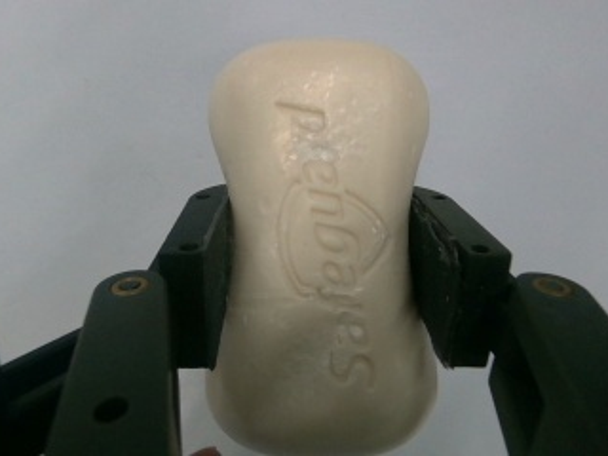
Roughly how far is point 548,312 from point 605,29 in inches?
7.21

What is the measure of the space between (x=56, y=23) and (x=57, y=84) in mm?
27

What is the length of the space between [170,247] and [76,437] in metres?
0.037

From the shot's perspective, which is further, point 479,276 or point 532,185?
point 532,185

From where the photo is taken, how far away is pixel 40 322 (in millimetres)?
149

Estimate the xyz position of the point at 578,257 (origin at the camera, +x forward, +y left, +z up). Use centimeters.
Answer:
(17.2, -11.3, -1.2)

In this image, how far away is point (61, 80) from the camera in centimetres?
16.3

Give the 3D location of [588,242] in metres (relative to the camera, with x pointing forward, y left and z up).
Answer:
(0.173, -0.117, -0.006)

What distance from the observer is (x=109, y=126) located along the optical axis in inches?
6.37

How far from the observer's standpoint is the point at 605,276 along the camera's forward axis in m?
0.172

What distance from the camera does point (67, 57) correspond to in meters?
0.164

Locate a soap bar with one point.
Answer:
[320,236]

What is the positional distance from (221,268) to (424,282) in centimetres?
4.5

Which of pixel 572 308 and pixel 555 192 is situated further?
pixel 555 192

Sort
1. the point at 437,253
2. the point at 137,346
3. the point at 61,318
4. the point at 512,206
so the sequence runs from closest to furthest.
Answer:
1. the point at 137,346
2. the point at 437,253
3. the point at 61,318
4. the point at 512,206

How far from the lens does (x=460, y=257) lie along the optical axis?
7.8cm

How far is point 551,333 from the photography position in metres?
0.063

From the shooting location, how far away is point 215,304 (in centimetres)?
8.3
